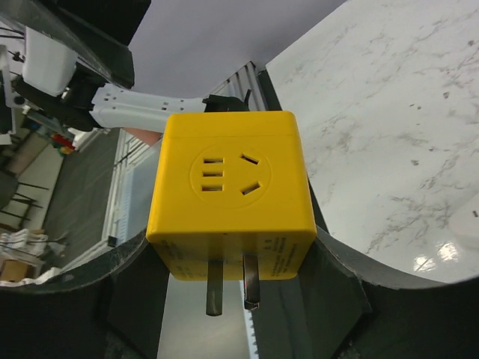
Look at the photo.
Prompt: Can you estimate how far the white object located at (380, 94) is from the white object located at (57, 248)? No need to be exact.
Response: About 3762 millimetres

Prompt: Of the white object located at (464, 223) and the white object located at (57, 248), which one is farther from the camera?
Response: The white object located at (57, 248)

